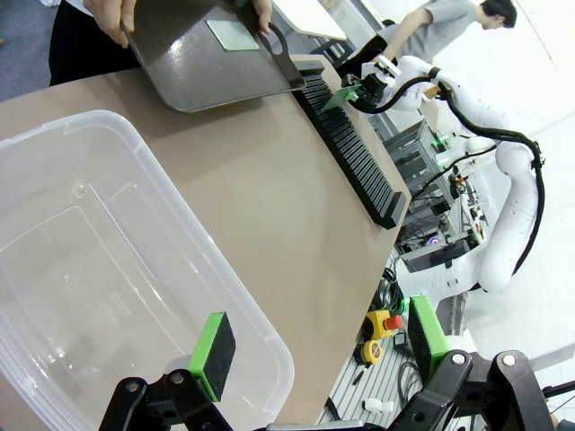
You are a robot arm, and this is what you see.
**Is the spot at (x=296, y=409) nearer to the point the photo was taken from than the spot at (x=494, y=53)? Return a boolean.**
True

**Quick one: the spot at (x=466, y=391) or the spot at (x=256, y=373), which is farther out from the camera?**
The spot at (x=256, y=373).

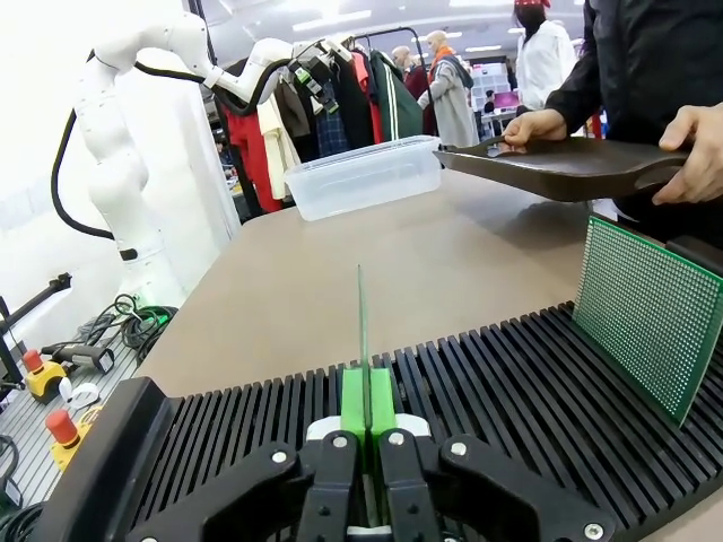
**Is the spot at (x=619, y=414) nearer to the point the photo was taken from than the spot at (x=418, y=123)? Return a boolean.**
True

**Quick one: the spot at (x=593, y=263) or the spot at (x=644, y=75), which is farther out from the camera?**
The spot at (x=644, y=75).

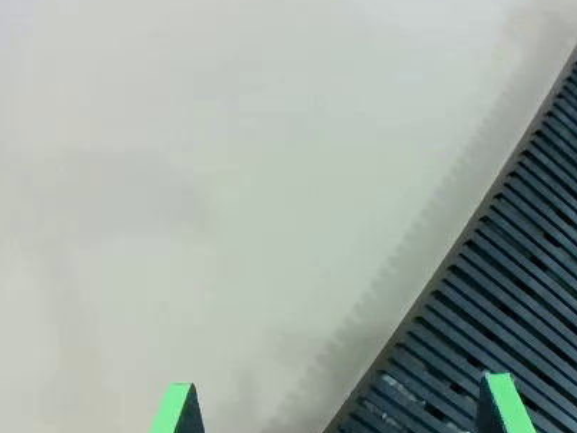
**Quick one: the spot at (x=327, y=429) or the spot at (x=471, y=136), which is farther out from the camera?**
The spot at (x=471, y=136).

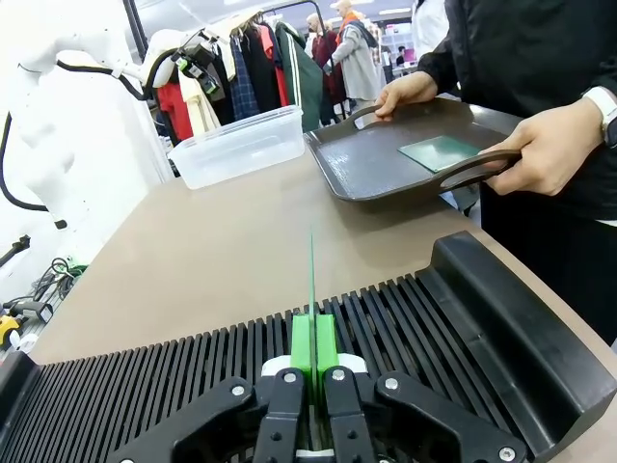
**Quick one: the dark tray at (x=370, y=164) or the long black slotted rack at (x=145, y=386), which is farther out from the camera?**
The dark tray.

